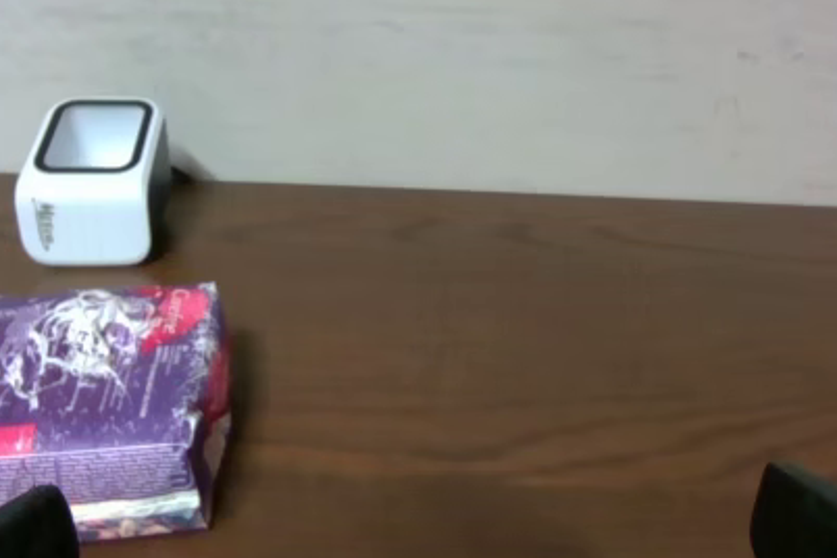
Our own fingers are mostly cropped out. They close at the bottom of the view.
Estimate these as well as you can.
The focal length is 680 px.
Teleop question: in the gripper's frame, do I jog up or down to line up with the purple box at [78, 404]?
down
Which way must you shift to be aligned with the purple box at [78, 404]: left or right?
left
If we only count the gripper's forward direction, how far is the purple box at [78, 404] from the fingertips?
about 15.3 cm
